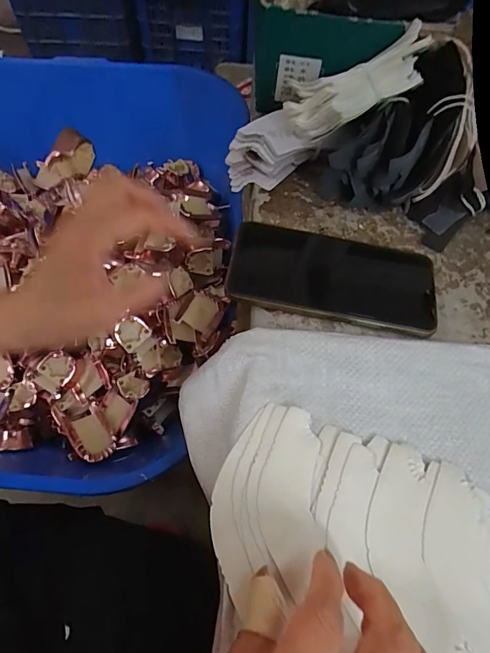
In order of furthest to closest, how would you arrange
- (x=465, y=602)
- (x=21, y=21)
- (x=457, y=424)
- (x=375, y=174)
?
1. (x=21, y=21)
2. (x=375, y=174)
3. (x=457, y=424)
4. (x=465, y=602)

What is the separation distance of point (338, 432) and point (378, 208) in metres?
0.222

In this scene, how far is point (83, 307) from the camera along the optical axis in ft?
0.789

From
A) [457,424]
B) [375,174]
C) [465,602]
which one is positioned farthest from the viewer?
[375,174]

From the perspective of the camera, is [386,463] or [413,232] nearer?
[386,463]

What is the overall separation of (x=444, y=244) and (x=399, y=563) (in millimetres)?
262

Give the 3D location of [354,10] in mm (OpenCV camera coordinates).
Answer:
(97, -279, 354)

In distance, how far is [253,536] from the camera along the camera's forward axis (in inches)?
9.12

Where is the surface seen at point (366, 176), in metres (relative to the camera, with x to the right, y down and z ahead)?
(0.105, -0.130, 0.346)

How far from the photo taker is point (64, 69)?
2.016ft

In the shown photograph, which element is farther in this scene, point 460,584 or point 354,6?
point 354,6

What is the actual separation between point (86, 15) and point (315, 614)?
2.059m

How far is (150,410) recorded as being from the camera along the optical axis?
0.419 m

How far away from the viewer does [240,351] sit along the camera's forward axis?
288 millimetres

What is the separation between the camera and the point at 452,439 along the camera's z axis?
271 mm

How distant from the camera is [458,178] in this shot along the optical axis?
356mm

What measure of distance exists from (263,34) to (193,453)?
388mm

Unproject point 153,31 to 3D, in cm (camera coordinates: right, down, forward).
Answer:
(-37.9, -122.6, 166.8)

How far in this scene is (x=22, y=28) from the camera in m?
1.588

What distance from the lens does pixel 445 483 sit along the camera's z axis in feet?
0.826

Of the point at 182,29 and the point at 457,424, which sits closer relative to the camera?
the point at 457,424

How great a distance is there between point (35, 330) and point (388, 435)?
235 mm

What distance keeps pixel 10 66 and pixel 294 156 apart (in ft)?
1.738
